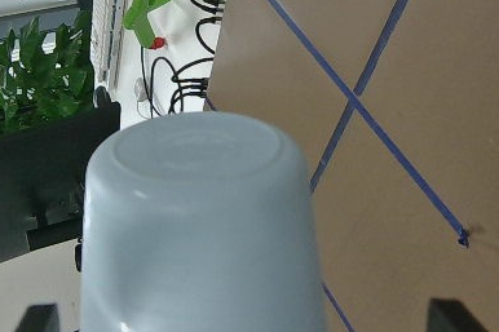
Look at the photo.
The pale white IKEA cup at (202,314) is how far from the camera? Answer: approx. 144 mm
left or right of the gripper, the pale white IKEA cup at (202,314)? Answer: left
